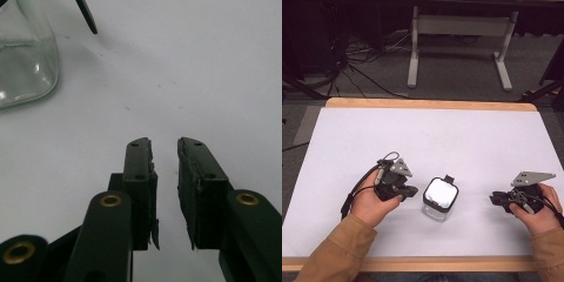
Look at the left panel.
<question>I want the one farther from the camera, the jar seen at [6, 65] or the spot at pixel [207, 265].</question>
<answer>jar seen at [6, 65]</answer>
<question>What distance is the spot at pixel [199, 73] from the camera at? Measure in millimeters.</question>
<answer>173</answer>
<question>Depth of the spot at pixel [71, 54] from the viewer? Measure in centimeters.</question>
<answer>19.3</answer>
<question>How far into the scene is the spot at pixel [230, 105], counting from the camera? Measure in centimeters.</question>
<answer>16.0</answer>
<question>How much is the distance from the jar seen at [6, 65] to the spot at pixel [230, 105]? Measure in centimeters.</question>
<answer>16.6</answer>
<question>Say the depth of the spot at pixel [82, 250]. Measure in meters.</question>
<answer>0.053</answer>
